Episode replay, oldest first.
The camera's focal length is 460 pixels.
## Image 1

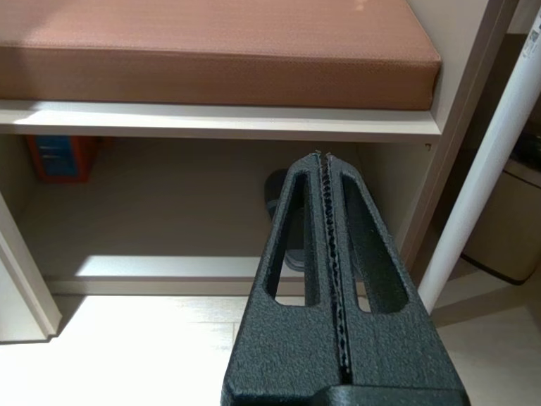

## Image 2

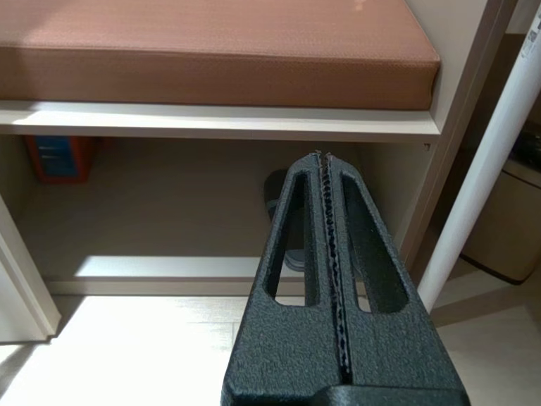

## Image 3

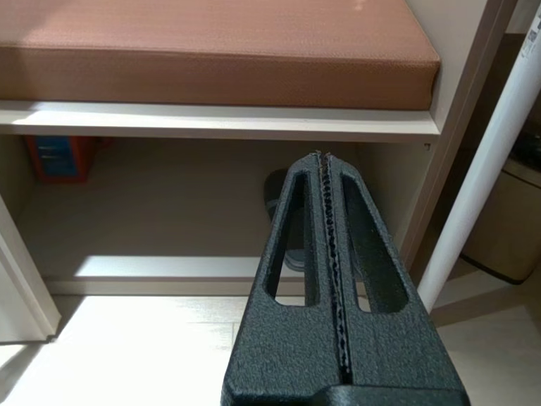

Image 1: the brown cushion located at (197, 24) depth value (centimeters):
67
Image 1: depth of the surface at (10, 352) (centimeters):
84
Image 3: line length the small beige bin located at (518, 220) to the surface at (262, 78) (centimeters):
60
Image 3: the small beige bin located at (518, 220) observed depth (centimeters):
89
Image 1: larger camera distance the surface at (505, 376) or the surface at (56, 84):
surface at (505, 376)
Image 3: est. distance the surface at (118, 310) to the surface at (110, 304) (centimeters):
2
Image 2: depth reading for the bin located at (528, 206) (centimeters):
86
